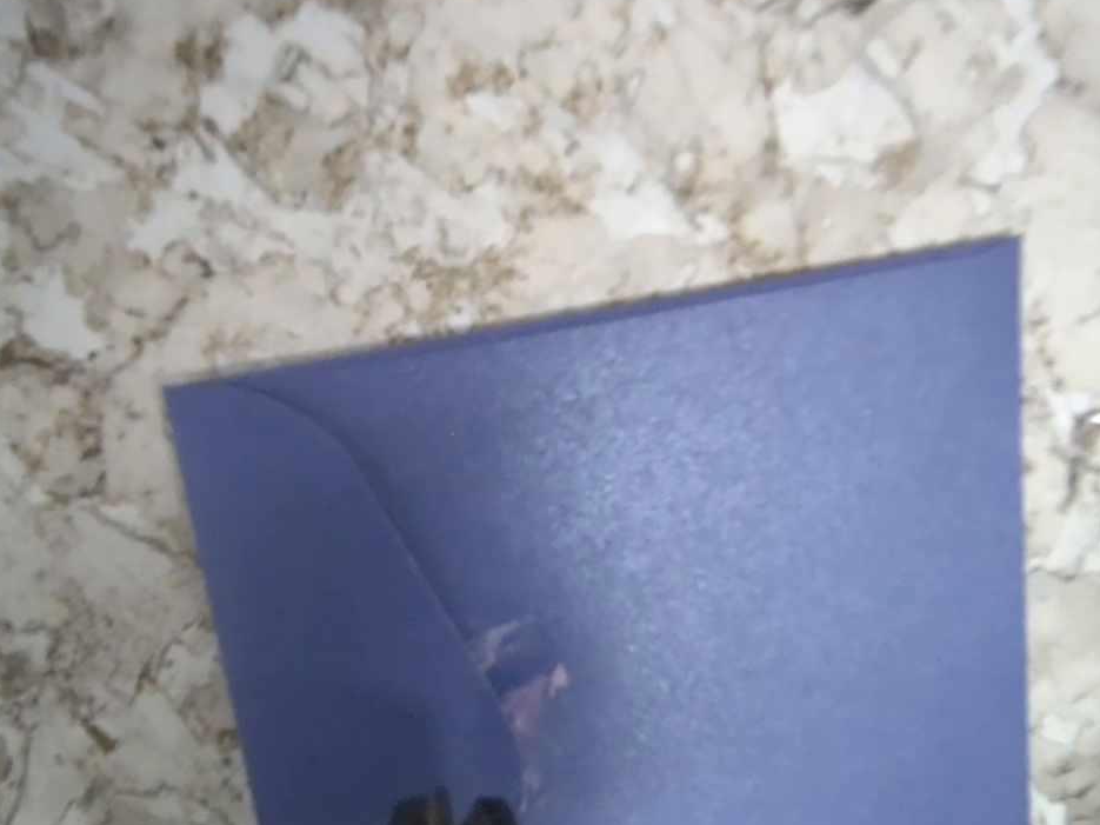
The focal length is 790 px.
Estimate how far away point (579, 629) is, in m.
0.103
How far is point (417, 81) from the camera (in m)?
0.094
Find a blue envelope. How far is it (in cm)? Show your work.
Position in the image: (739, 594)
Edges: (247, 763), (1024, 627)
Apparent size = √((1024 - 247)² + (763 - 627)²) = 789 px
Actual size ≈ 10.6 cm
Depth = focal length · actual size / apparent size = 790 · 10.6 / 789 = 10.6 cm
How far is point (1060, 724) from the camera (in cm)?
11.1
